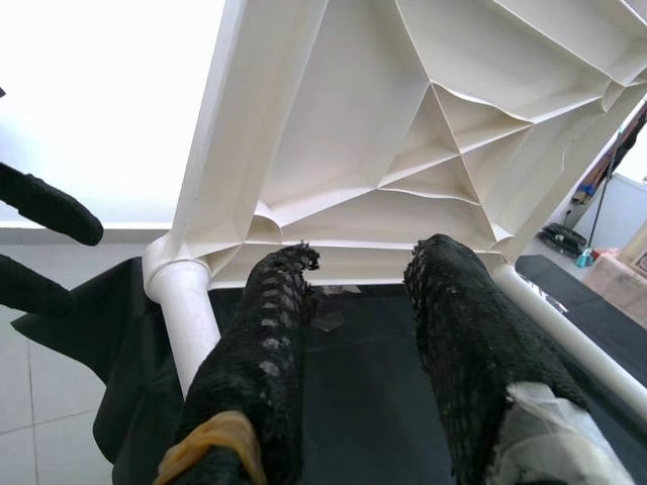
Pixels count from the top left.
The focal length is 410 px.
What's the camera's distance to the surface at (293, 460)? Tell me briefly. The surface at (293, 460) appears at a camera distance of 6.7 centimetres.
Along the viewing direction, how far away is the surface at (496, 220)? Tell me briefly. The range from the camera to the surface at (496, 220) is 47.7 centimetres.
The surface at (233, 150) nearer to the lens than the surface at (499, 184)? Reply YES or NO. YES
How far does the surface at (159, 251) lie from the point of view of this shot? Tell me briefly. From the viewpoint of this photo, the surface at (159, 251) is 30.9 centimetres away.
